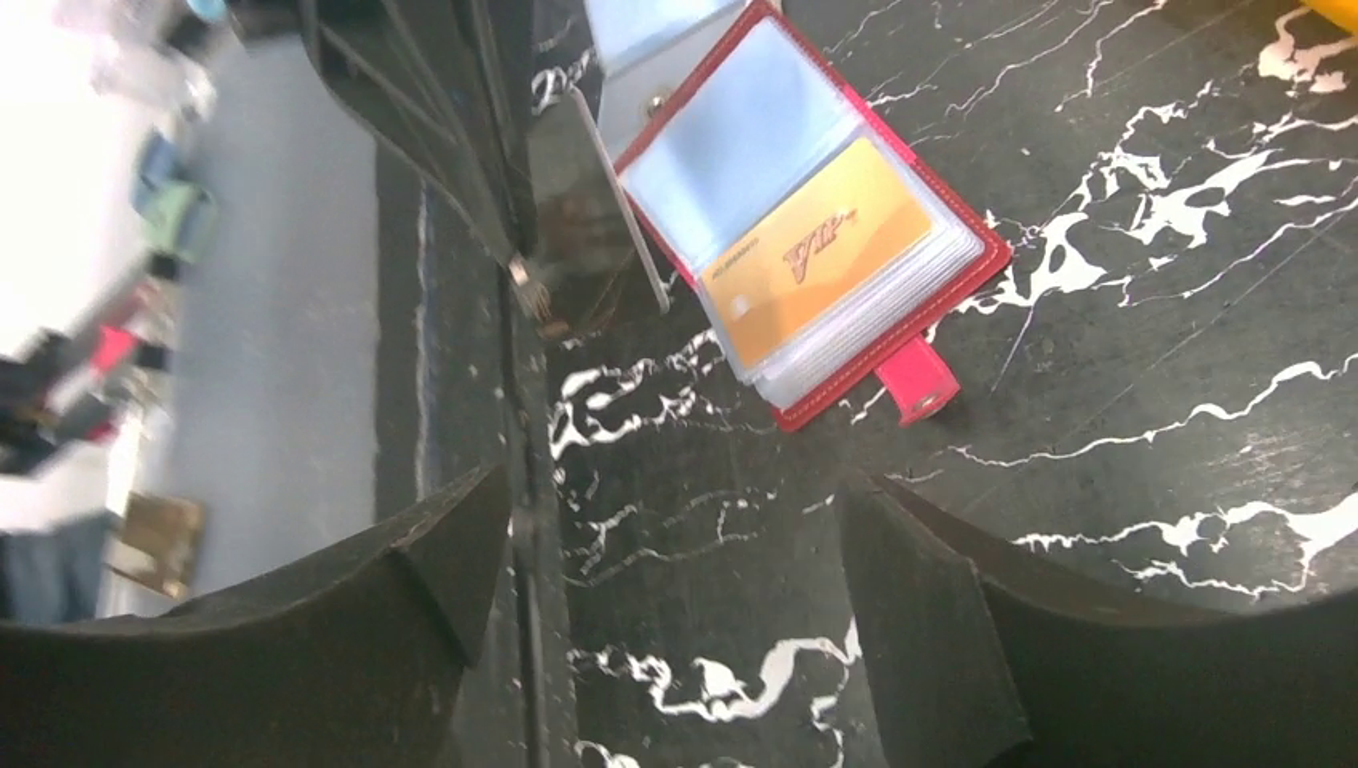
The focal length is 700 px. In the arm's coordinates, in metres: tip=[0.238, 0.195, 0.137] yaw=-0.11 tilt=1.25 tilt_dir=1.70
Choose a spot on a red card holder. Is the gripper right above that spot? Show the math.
Red card holder: pixel (897, 356)
Where the gripper would land: (874, 530)
Offset right in the picture ≈ 0.015 m
Offset up in the picture ≈ 0.061 m
Picture right, in the arm's axes = (cos(yaw), sin(yaw)) = (cos(-0.11), sin(-0.11)) = (0.994, -0.110)
Picture up, in the arm's axes = (-sin(yaw), cos(yaw)) = (0.110, 0.994)
Move = offset right × picture right + offset up × picture up = 0.015 × (0.994, -0.110) + 0.061 × (0.110, 0.994) = (0.022, 0.059) m
New position = tip + move = (0.238, 0.195) + (0.022, 0.059) = (0.260, 0.254) m
Distance to move = √(0.022² + 0.059²) = 0.063 m
Lined up (within 0.02 m)? 0.063 ≥ 0.02, so no
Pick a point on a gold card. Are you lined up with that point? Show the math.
Gold card: pixel (851, 220)
Where the gripper would land: (874, 530)
Offset right in the picture ≈ 0.010 m (measured in the arm's xy plane; from this camera angle, the point appears left of the landing spot)
Offset up in the picture ≈ 0.111 m
Picture right, in the arm's axes = (cos(yaw), sin(yaw)) = (cos(-0.11), sin(-0.11)) = (0.994, -0.110)
Picture up, in the arm's axes = (-sin(yaw), cos(yaw)) = (0.110, 0.994)
Move = offset right × picture right + offset up × picture up = 0.010 × (0.994, -0.110) + 0.111 × (0.110, 0.994) = (0.022, 0.109) m
New position = tip + move = (0.238, 0.195) + (0.022, 0.109) = (0.260, 0.304) m
Distance to move = √(0.022² + 0.109²) = 0.111 m
Lined up (within 0.02 m)? 0.111 ≥ 0.02, so no
